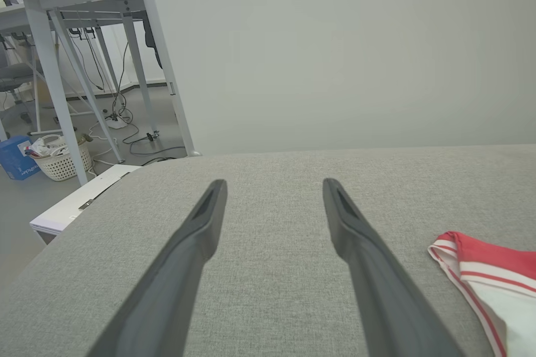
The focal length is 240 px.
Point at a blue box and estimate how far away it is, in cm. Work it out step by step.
Location: (19, 164)
Edges: (8, 139), (25, 178)
Apparent size = √((25 - 8)² + (178 - 139)²) = 43 px
Physical size ≈ 22.5 cm
Distance = focal length × physical size / apparent size = 240 × 22.5 / 43 = 125.6 cm
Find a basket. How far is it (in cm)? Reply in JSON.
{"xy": [56, 165], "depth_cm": 119.4}
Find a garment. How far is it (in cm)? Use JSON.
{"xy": [519, 286], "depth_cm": 17.7}
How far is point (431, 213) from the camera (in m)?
0.272
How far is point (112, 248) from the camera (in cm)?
28.8
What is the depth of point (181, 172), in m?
0.429
